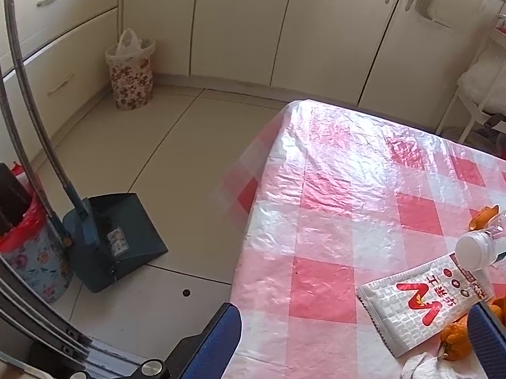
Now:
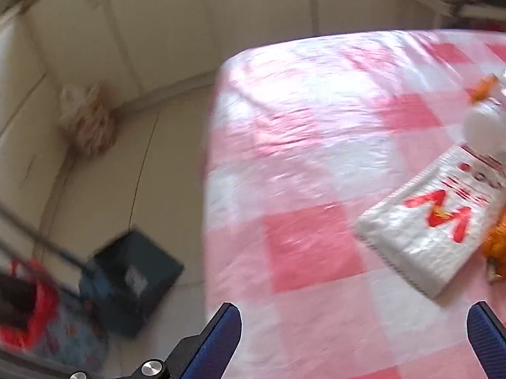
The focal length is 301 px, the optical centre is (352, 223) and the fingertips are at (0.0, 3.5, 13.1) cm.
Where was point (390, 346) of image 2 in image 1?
out of view
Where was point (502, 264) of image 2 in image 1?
[451, 349]
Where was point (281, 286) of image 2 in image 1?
[293, 312]
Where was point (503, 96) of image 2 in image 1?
[495, 230]
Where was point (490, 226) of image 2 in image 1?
[451, 321]
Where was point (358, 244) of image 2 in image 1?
[357, 302]
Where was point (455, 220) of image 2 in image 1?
[428, 309]
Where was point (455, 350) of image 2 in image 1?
out of view
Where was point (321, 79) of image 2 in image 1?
[365, 159]
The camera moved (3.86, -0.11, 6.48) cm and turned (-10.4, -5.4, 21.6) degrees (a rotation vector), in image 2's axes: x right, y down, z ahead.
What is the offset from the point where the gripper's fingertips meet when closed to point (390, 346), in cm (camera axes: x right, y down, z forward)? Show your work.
In image 1: out of view, so can't triangulate
Depth ≈ 15.5 cm
Right of the camera ≈ 2.1 cm
Down from the camera ≈ 6.7 cm
Offset = (right, down, depth) − fingertips = (2.1, 6.7, 15.5) − (0.0, 3.5, 13.1) = (2.1, 3.2, 2.4) cm
Between the fingers? no
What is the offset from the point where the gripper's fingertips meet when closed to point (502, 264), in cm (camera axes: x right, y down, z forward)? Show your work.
In image 1: (451, 349)
Lens distortion: too large to triangulate
Depth ≈ 17.1 cm
Right of the camera ≈ 9.5 cm
Down from the camera ≈ 2.6 cm
Offset = (right, down, depth) − fingertips = (9.5, 2.6, 17.1) − (0.0, 3.5, 13.1) = (9.5, -0.9, 4.0) cm
Between the fingers? no
